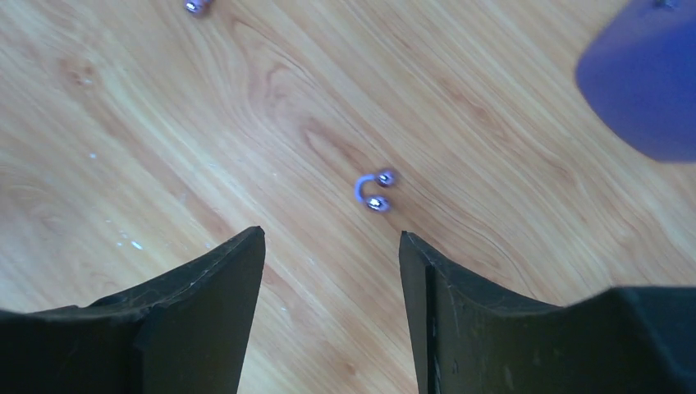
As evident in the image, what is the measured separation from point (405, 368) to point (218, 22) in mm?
264

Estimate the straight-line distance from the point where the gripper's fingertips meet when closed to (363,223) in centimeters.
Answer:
8.6

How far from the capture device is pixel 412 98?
0.221 metres

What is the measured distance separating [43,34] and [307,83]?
0.620 feet

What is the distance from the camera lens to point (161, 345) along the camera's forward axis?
0.068 metres

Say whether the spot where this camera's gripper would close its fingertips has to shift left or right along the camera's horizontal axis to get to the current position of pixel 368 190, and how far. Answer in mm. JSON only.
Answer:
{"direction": "right", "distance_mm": 22}

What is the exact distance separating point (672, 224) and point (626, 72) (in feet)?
0.348

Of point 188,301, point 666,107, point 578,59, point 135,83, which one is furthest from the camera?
point 135,83

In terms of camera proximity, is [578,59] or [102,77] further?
[102,77]

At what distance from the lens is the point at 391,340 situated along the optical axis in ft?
0.791

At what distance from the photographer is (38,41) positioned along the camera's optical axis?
24.2cm

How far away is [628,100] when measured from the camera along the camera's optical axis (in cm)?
18.6

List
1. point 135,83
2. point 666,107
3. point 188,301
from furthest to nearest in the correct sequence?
point 135,83 → point 666,107 → point 188,301

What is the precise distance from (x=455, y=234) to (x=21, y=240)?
31.6 centimetres

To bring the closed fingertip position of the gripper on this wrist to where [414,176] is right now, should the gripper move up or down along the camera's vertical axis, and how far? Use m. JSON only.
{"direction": "up", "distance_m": 0.030}

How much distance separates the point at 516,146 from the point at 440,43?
80mm

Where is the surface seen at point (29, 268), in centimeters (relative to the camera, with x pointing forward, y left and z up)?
(26.3, 23.8, -5.5)

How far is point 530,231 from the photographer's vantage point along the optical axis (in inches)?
8.80

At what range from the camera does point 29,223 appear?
0.850ft

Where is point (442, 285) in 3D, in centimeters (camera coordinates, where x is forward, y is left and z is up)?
(8.5, -2.4, -2.2)

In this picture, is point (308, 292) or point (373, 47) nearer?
point (373, 47)

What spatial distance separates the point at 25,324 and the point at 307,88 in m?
0.204

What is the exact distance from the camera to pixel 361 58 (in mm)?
222

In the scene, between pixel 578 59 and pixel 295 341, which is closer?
pixel 578 59

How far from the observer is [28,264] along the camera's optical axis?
26.3 cm

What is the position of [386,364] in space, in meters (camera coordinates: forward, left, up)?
(0.243, -0.030, -0.117)

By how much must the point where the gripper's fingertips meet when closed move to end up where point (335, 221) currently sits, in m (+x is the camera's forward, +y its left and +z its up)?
(0.086, 0.000, 0.001)
